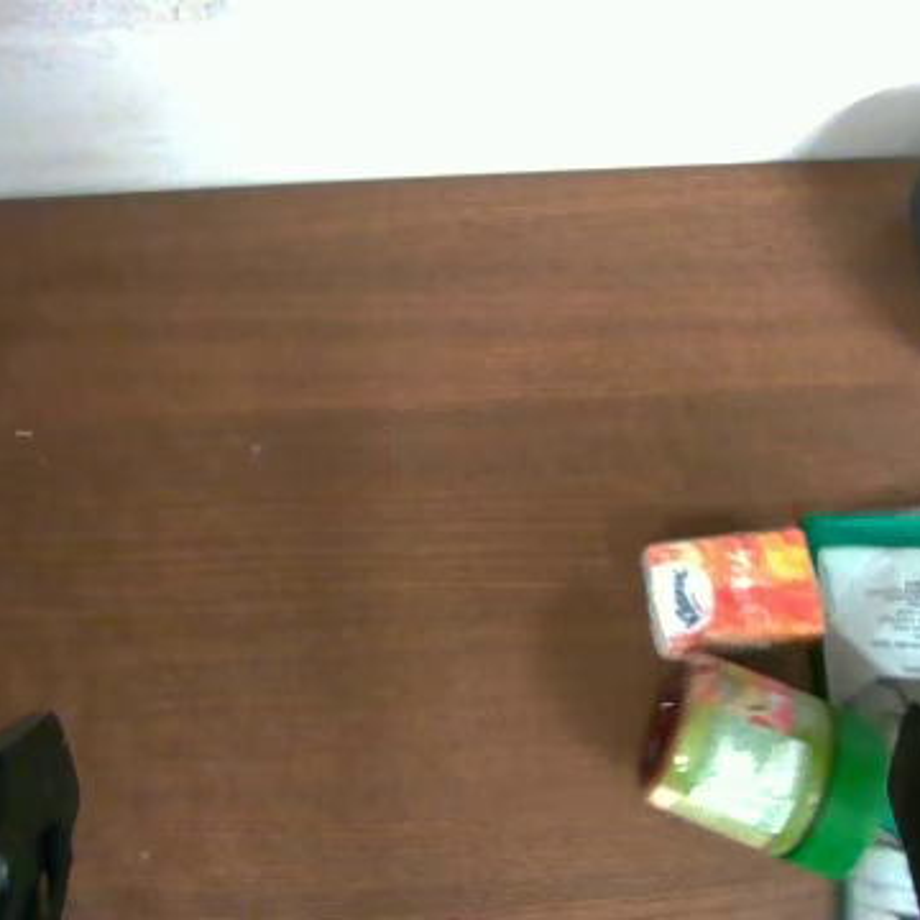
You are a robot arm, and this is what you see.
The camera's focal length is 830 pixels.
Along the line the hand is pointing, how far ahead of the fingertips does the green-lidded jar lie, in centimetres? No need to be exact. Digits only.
17
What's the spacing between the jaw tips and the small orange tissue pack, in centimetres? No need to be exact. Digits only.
28
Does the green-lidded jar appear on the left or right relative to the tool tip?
right
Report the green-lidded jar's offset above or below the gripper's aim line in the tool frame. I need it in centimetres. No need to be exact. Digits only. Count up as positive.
-17
